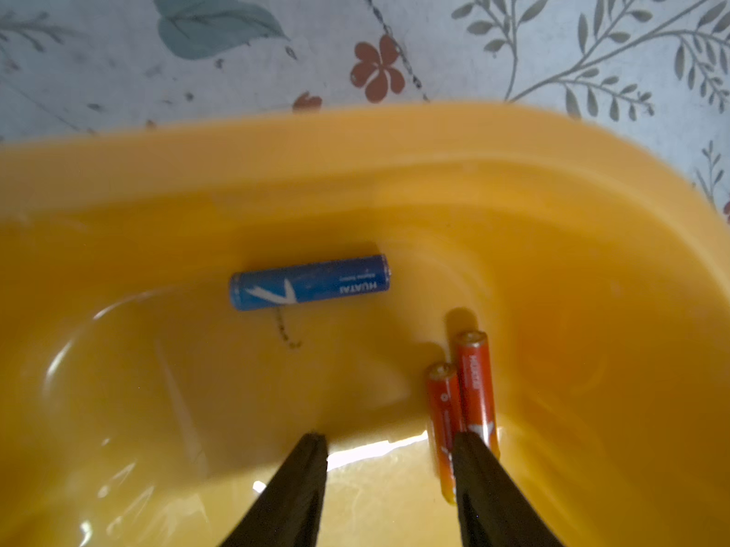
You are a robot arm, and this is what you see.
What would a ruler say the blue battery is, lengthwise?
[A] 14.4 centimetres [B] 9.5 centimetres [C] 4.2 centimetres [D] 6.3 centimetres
[C]
